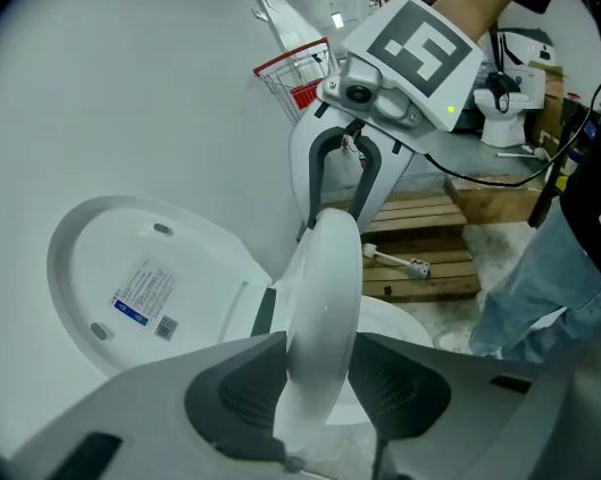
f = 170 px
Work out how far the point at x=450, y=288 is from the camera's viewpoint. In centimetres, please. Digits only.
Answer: 62.7
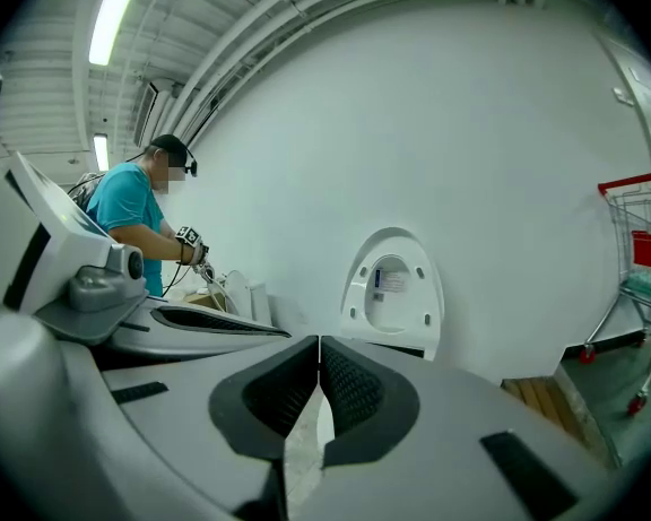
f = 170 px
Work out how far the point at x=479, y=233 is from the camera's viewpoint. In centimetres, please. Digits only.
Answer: 59.0
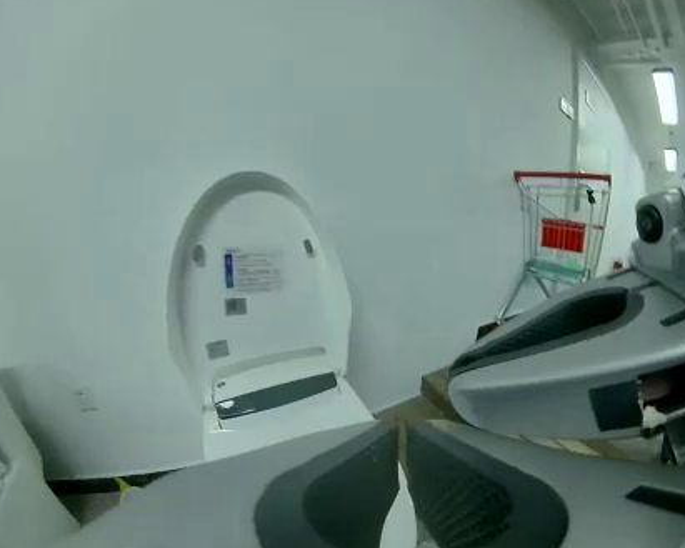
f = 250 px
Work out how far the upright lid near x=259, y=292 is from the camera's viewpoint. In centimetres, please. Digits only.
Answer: 65.5
